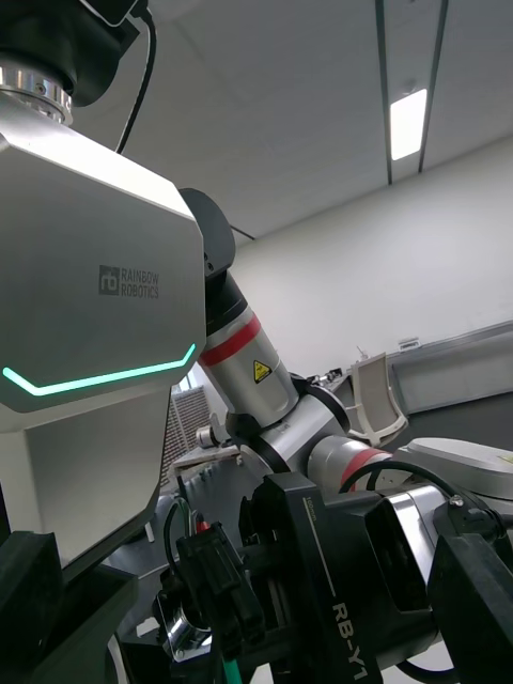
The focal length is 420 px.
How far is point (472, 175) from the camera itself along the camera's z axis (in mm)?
4746

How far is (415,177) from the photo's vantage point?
16.403ft

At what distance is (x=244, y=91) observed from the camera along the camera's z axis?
2.955 meters

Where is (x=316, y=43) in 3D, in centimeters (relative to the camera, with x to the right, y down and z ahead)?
(42.6, -192.8, 266.9)

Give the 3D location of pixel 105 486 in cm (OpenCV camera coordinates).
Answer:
(-9.1, 9.1, 26.3)

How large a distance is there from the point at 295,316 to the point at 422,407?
194.0cm

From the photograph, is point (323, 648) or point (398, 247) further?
point (398, 247)

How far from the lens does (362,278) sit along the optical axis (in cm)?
526.3

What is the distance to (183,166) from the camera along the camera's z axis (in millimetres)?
3713

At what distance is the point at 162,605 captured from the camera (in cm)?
20.1

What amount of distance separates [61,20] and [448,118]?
4.554 metres

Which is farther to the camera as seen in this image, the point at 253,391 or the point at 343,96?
the point at 343,96

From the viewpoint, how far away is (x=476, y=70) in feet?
10.729

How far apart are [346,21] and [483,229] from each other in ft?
9.939

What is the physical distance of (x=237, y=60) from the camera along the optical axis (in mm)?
2668

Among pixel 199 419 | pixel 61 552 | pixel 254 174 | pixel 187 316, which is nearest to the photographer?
pixel 61 552

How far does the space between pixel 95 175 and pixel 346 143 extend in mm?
4245

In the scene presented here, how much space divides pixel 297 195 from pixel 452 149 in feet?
5.714

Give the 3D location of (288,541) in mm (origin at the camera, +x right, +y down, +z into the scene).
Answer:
(20, 105, 222)

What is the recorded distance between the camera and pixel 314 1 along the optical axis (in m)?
2.378

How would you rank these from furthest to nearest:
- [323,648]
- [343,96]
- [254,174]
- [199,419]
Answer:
1. [199,419]
2. [254,174]
3. [343,96]
4. [323,648]

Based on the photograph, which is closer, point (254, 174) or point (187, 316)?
point (187, 316)

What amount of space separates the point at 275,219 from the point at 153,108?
2.635m
